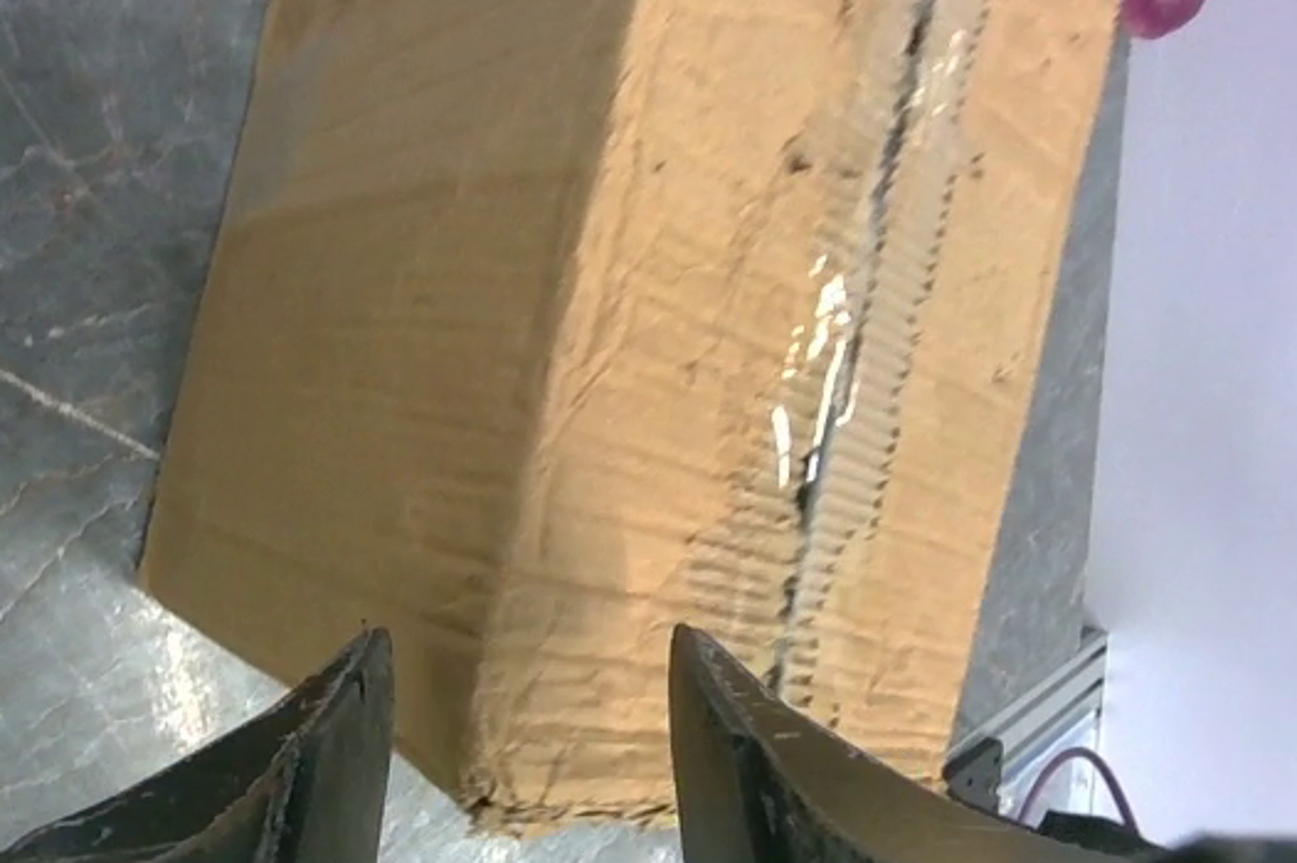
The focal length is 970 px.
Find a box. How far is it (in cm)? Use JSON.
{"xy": [627, 348], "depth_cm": 15.8}
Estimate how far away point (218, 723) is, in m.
0.308
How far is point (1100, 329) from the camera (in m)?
0.713
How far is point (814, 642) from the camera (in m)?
0.202
